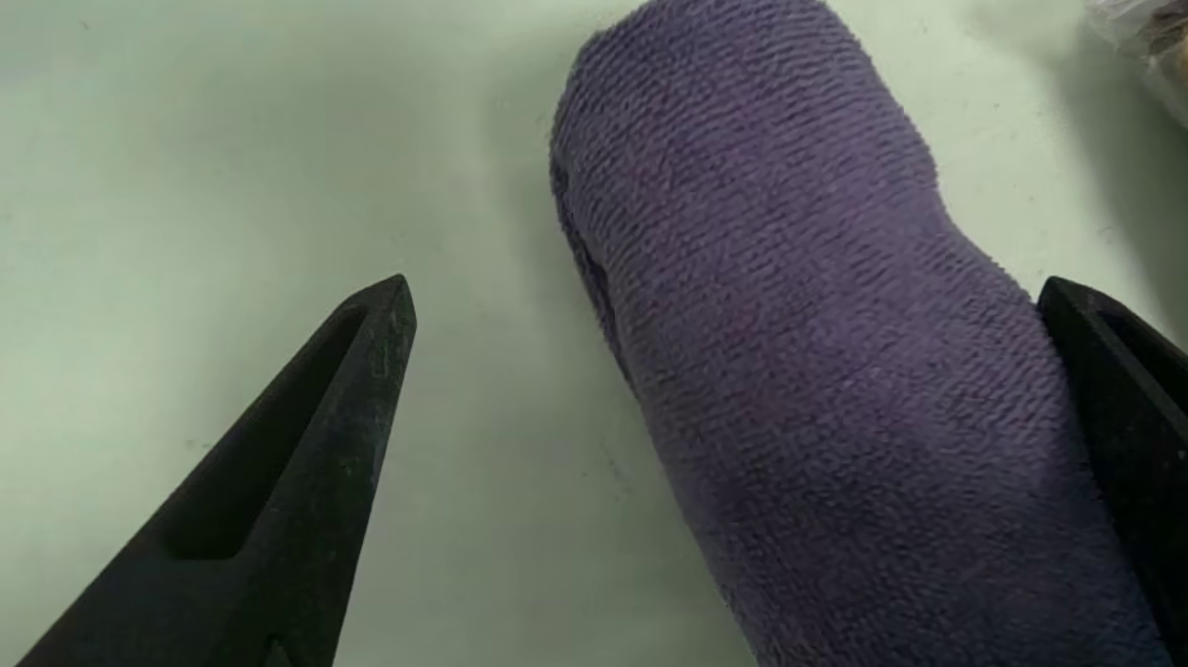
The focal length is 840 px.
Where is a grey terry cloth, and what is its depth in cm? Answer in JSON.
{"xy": [830, 343], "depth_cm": 9.9}
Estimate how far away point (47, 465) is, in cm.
16.0
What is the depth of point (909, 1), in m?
0.150
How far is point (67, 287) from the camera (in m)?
0.161
